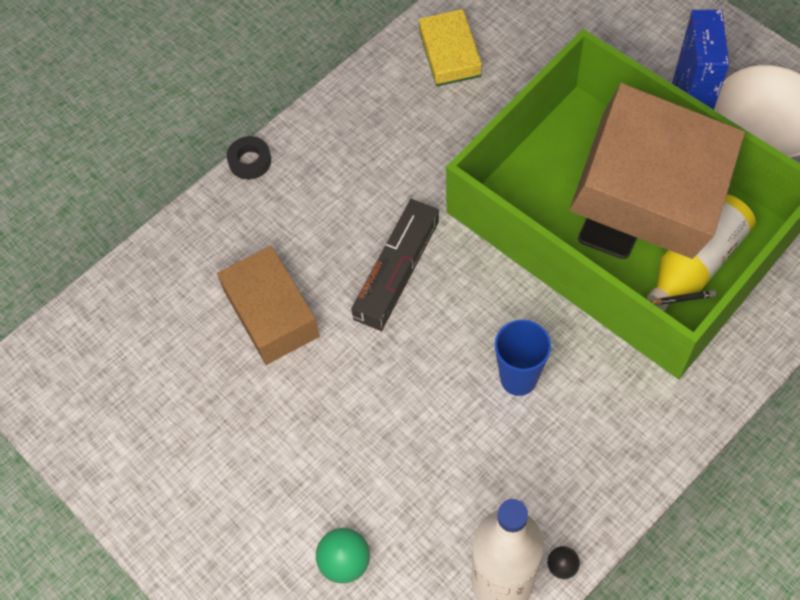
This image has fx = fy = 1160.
Let me know the depth of the bottle near (709, 259).
Answer: 5.0 feet.
Could you check which is nearer to the camera, the point at (478, 572) or the point at (670, 262)?
Answer: The point at (478, 572).
which of the point at (791, 527) and the point at (412, 511) does the camera see from farther away
Answer: The point at (791, 527).
Which one is more in the foreground, the box near (703, 57) or the point at (134, 198)?
Answer: The box near (703, 57).
What distance is the ball near (563, 562) from the camera at?
Answer: 4.6 feet.
How far away from the viewer does the point at (685, 198) sit?
Answer: 4.8 feet.
quick q: the point at (726, 55) under 7 feet from the cam?
Answer: Yes.
